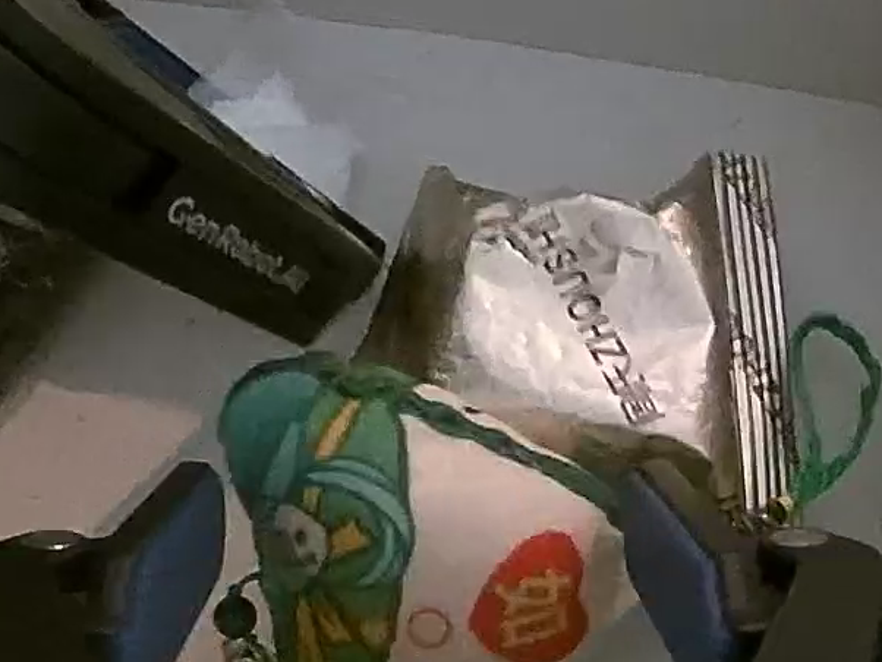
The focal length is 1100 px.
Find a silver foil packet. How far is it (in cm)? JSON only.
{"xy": [620, 334], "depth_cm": 19.0}
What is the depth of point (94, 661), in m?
0.073
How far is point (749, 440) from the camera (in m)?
0.185
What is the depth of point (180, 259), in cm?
14.7
